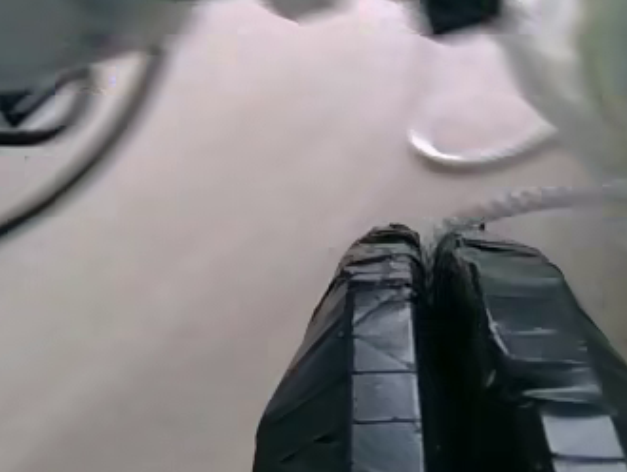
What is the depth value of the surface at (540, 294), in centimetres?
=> Looks like 7.3 centimetres.
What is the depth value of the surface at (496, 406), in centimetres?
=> Looks like 6.3 centimetres.
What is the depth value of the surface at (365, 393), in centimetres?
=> Looks like 6.2 centimetres.
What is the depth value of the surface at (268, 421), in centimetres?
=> Looks like 6.7 centimetres.
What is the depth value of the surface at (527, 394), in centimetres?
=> Looks like 6.1 centimetres.
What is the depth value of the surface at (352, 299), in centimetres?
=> Looks like 7.5 centimetres.
